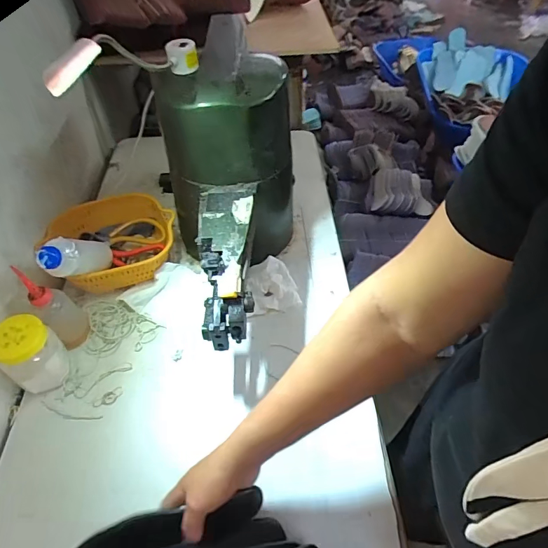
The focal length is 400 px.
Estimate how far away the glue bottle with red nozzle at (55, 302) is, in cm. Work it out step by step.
Edges: (11, 266), (83, 342)
Actual size ≈ 16.1 cm
Size in the image = √((83 − 11)² + (342 − 266)²) = 105 px
Depth = focal length × actual size ÷ size in the image = 400 × 16.1 ÷ 105 = 61.3 cm
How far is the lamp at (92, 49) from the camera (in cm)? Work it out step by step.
Edges: (43, 72), (196, 46)
Actual size ≈ 17.1 cm
Size in the image = √((196 − 43)² + (72 − 46)²) = 155 px
Depth = focal length × actual size ÷ size in the image = 400 × 17.1 ÷ 155 = 44.1 cm
